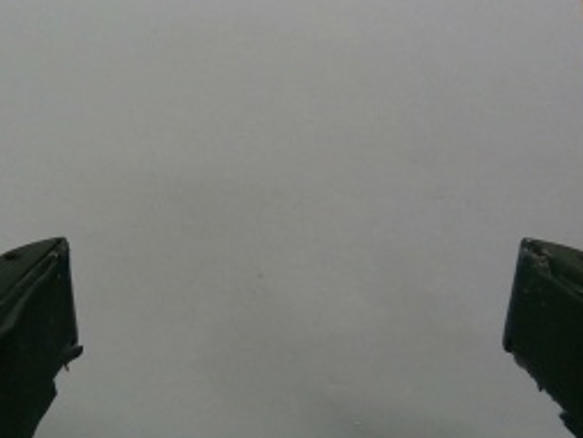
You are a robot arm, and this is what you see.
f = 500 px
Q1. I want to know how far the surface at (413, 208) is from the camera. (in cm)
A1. 18.0 centimeters

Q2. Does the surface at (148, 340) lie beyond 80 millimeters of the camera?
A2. Yes

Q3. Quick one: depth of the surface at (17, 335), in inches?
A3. 2.7 inches

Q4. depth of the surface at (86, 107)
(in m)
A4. 0.197 meters

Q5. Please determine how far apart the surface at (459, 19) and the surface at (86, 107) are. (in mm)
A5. 186 millimeters

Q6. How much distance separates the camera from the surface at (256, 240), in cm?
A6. 16.5 centimeters

